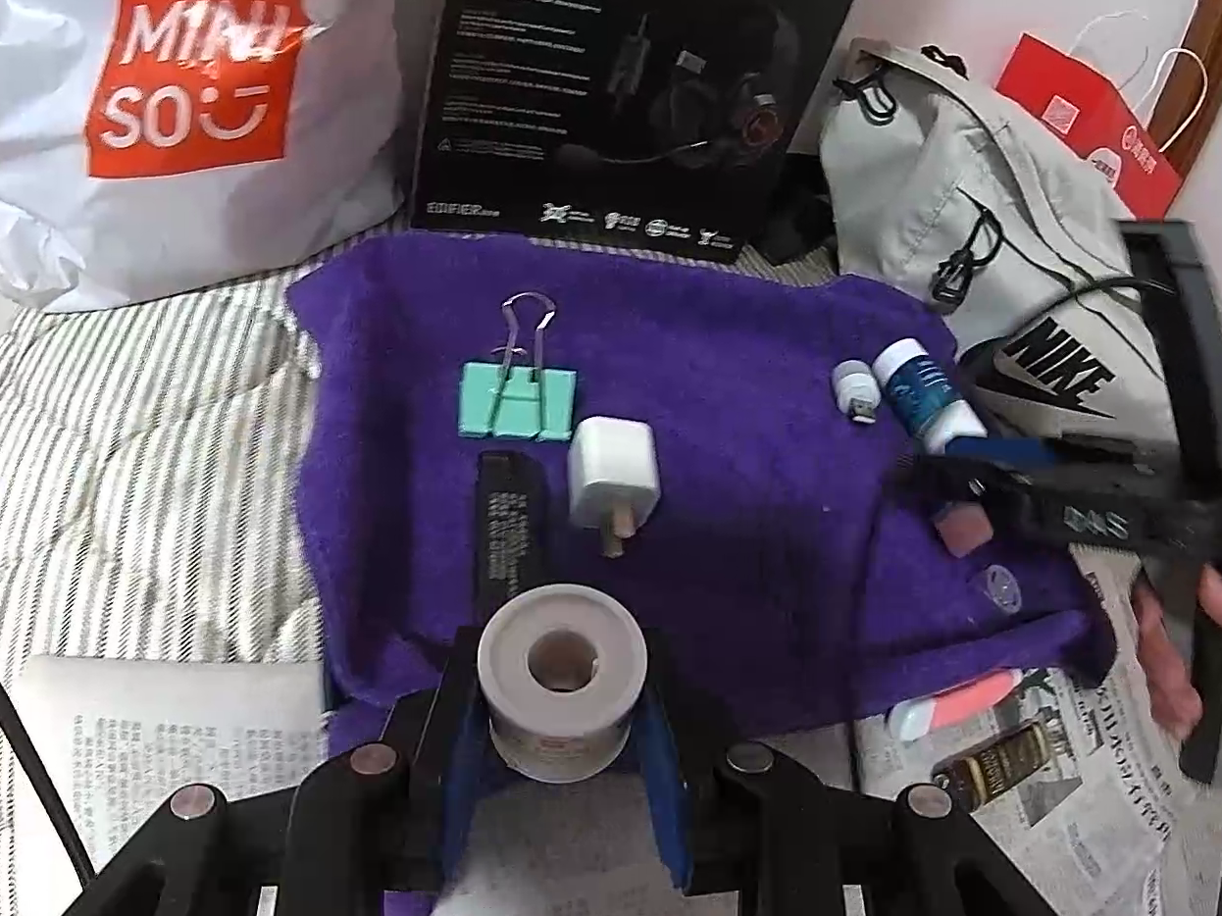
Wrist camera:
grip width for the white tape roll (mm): 27
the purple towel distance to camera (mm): 216
